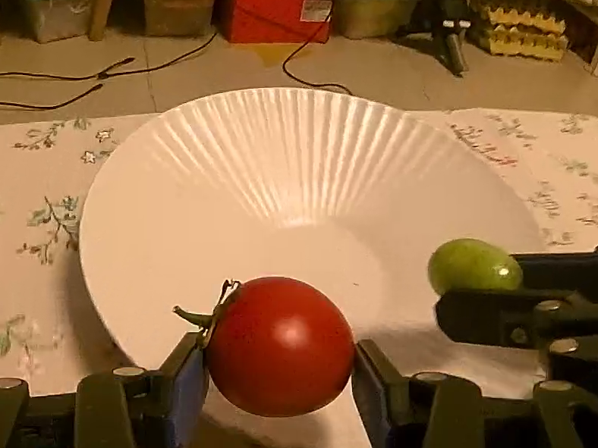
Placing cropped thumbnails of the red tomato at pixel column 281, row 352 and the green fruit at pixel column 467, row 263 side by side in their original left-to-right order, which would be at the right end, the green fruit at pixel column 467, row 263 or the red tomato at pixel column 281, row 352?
The green fruit.
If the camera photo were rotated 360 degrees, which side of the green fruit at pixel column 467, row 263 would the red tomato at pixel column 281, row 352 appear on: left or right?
Left.
